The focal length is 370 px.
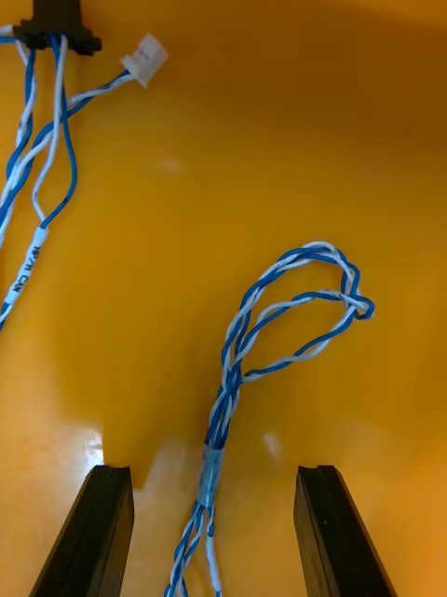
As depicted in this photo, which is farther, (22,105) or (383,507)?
(383,507)

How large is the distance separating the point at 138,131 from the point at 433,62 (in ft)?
0.217

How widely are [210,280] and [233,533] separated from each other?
81mm

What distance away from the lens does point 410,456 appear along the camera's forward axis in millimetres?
108

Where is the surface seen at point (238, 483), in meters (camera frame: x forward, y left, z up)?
(0.108, -0.007, -0.055)

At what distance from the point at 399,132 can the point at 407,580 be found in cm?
14.0

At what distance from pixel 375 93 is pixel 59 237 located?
3.10 inches

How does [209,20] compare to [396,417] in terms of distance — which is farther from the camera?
[396,417]

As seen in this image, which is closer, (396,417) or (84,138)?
(84,138)

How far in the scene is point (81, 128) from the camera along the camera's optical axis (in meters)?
0.080

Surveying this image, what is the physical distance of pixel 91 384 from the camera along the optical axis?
97mm

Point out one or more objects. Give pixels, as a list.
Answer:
- blue-and-white cable (279, 317)

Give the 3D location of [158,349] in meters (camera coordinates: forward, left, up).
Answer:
(0.095, 0.015, -0.013)

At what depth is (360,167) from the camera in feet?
0.278

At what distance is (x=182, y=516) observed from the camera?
111mm

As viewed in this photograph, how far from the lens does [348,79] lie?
0.260ft

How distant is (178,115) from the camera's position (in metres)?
0.080

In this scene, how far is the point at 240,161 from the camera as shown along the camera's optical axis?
0.273ft
